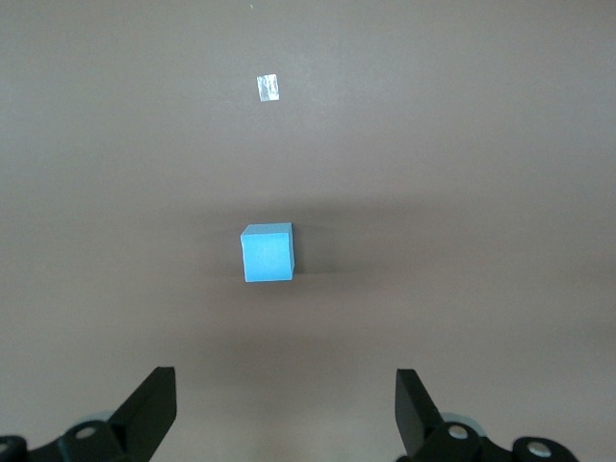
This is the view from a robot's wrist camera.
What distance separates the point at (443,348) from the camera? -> about 56.0 cm
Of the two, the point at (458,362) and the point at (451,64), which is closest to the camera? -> the point at (451,64)
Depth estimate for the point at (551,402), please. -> about 58.6 cm
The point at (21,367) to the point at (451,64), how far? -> about 75.2 cm
